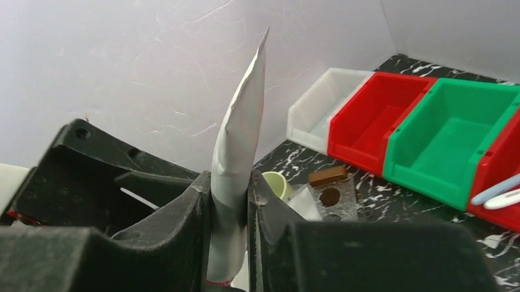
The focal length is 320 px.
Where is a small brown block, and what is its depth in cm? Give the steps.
Position in the image: (333, 174)
Edge pixels: (309, 180), (347, 171)
Apparent size = sqrt((347 - 309)**2 + (180 - 171)**2) = 39 px
Actual size ~ 5.9 cm
Distance from the camera = focal length * actual size / apparent size = 320 * 5.9 / 39 = 48.4 cm
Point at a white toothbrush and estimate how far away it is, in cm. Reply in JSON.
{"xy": [515, 196], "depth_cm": 35.1}
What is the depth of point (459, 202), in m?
0.394
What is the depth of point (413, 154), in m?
0.497
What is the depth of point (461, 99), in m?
0.487
